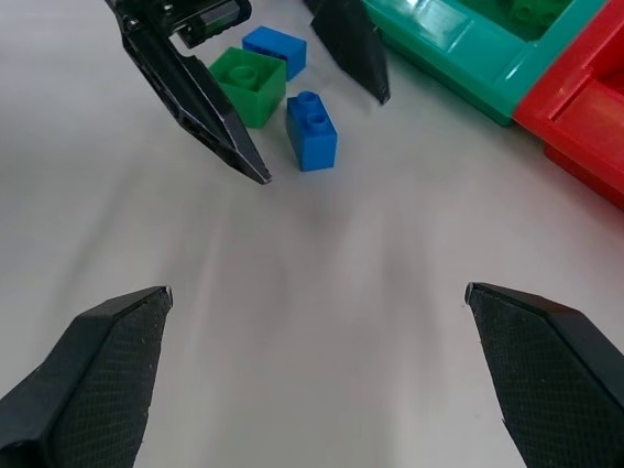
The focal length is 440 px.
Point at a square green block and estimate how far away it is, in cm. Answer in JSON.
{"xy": [249, 83], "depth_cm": 20.3}
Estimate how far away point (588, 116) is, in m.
0.170
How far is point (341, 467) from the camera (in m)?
0.137
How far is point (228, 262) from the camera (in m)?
0.171
